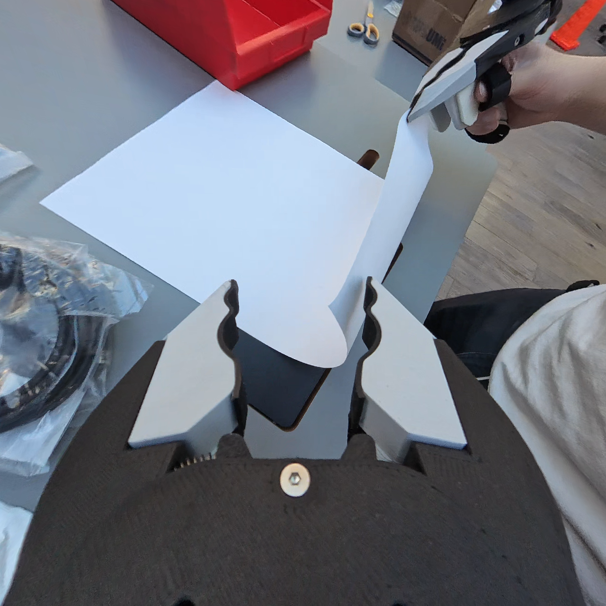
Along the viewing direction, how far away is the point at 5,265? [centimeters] Somewhere near 18.1 centimeters.
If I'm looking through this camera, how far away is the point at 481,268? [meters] 1.479 meters from the camera.
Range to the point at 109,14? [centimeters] The camera is 36.2 centimeters from the point at 109,14.
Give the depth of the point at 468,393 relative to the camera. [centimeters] That's 7.1 centimeters.
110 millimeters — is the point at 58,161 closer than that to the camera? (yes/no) no
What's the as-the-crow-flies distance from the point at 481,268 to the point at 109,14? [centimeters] 173.8 centimeters
